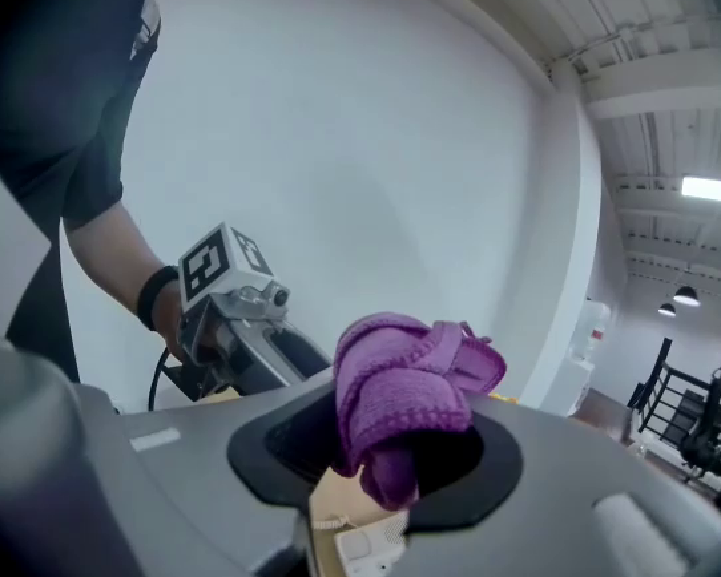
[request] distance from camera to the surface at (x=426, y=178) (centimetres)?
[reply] approximately 64.7cm
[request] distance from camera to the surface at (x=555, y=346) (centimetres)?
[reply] approximately 83.0cm
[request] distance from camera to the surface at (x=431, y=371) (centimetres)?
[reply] approximately 7.9cm
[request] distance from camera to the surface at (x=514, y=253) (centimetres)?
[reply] approximately 88.5cm
